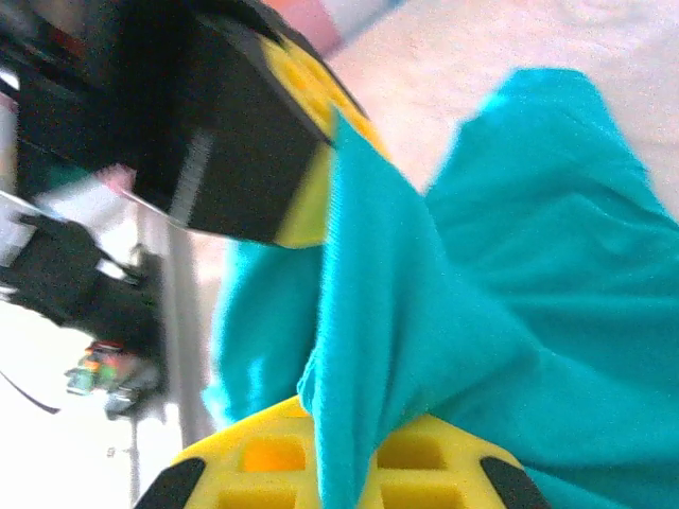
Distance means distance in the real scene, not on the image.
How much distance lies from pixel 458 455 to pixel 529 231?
0.232 metres

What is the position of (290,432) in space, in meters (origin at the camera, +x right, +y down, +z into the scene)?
(-0.008, 0.030, 0.072)

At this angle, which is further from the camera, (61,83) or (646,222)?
(646,222)

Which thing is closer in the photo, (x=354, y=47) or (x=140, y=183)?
(x=140, y=183)

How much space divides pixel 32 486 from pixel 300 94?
1.538 feet

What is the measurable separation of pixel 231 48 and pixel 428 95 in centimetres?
35.9

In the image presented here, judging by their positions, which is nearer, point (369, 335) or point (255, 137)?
point (369, 335)

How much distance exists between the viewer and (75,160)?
0.340ft

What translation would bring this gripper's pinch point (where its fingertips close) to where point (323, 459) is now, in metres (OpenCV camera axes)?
(-0.003, -0.005, -0.031)

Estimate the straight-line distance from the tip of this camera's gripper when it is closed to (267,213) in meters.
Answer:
0.059

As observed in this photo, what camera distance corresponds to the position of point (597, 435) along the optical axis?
183 mm

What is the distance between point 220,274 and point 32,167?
0.325 metres

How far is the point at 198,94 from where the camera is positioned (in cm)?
11.1

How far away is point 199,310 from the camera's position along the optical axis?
0.411 m

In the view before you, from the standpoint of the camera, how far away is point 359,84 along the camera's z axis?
503 mm

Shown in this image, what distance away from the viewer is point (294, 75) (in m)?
0.115

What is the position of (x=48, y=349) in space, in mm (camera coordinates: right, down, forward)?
(-363, 119, 524)

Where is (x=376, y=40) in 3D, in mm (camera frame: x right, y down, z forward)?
(55, -283, 545)

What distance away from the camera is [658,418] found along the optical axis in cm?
18.3

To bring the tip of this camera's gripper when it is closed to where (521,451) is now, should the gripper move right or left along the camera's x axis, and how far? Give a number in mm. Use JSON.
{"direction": "right", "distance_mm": 80}

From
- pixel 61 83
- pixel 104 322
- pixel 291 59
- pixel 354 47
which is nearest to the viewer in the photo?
pixel 61 83

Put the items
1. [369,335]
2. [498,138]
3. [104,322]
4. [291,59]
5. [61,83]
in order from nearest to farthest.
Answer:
[369,335], [61,83], [291,59], [498,138], [104,322]

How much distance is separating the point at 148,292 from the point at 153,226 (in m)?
0.130

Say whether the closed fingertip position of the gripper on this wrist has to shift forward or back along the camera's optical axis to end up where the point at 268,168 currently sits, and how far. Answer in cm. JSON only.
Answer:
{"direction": "forward", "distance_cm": 2.2}

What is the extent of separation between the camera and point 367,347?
7.0cm

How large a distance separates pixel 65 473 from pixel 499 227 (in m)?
0.428

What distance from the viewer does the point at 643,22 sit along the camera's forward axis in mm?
332
